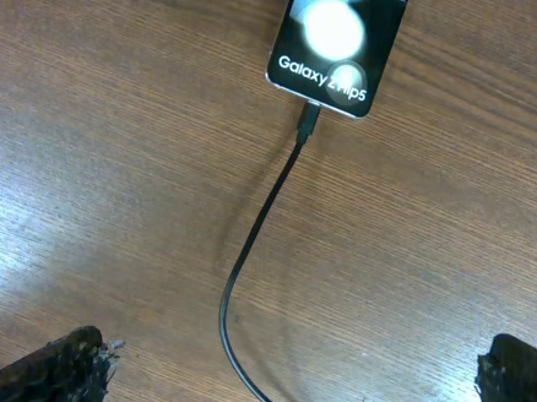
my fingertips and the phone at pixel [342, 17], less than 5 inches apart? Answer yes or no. no
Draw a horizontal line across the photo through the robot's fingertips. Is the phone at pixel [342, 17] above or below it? above
